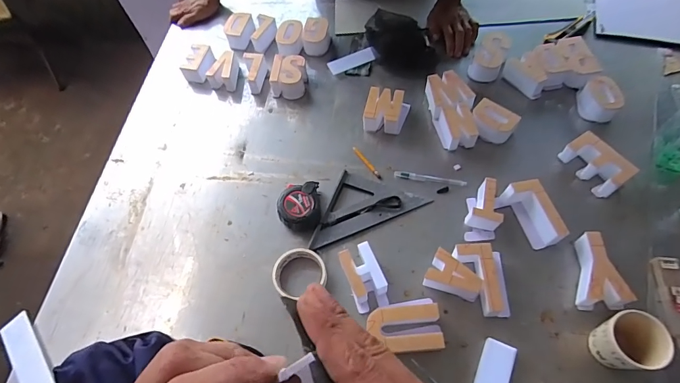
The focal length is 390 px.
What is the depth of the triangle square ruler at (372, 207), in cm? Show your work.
Endpoints: (309, 249), (428, 199)
Physical size ~ 23.9 cm
Apparent size = sqrt((428 - 309)**2 + (249 - 199)**2) = 129 px
Distance from the camera = focal length * physical size / apparent size = 390 * 23.9 / 129 = 72.3 cm
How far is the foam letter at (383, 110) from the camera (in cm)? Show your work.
Endpoints: (386, 88), (386, 133)
Physical size ~ 9.6 cm
Apparent size = 133 - 88 = 45 px
Distance from the camera = focal length * physical size / apparent size = 390 * 9.6 / 45 = 83.2 cm
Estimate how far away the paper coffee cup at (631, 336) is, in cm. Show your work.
Endpoints: (587, 339), (673, 340)
Physical size ~ 12.1 cm
Apparent size = sqrt((673 - 587)**2 + (340 - 339)**2) = 86 px
Distance from the camera = focal length * physical size / apparent size = 390 * 12.1 / 86 = 54.9 cm
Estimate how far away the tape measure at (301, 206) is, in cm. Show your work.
Endpoints: (305, 182), (305, 231)
Physical size ~ 9.3 cm
Apparent size = 231 - 182 = 49 px
Distance from the camera = focal length * physical size / apparent size = 390 * 9.3 / 49 = 74.0 cm
